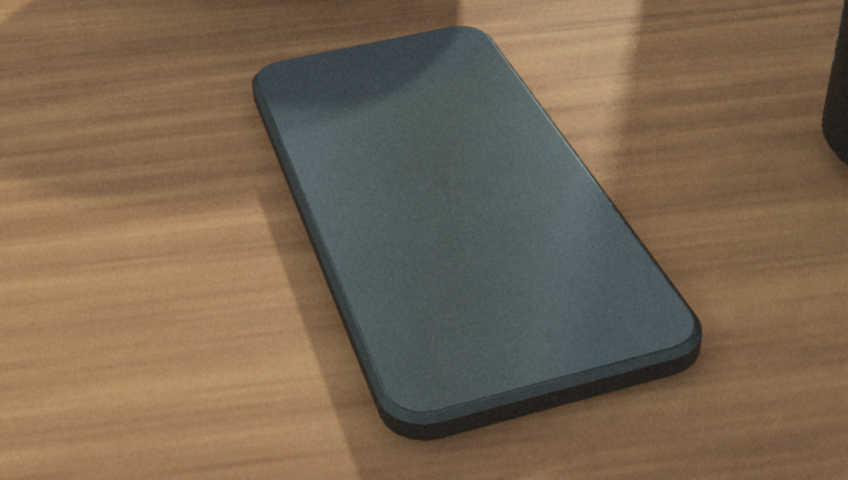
Query: Between the spot at pixel [442, 409] and the phone at [465, 235], which is further from where the shot was taken? Answer in a sentence.
Result: My answer is the phone at [465, 235].
Query: Between the spot at pixel [523, 232] and the spot at pixel [411, 3], which is further from where the shot was taken? Answer in a sentence.
Result: My answer is the spot at pixel [411, 3].
Query: Between the spot at pixel [425, 256] and the spot at pixel [441, 81], which is further from where the shot was taken? Answer in a sentence.
Result: My answer is the spot at pixel [441, 81].
Query: Between the spot at pixel [477, 287] and the spot at pixel [308, 38], which is further from where the shot was taken? Answer in a sentence.
Result: My answer is the spot at pixel [308, 38].
Query: How far would I have to move to get from the phone at [465, 235] to the spot at pixel [441, 81] in a straight line? I need it in meters. A rough figure will do. Answer in a sentence.
Result: That's roughly 0.07m.
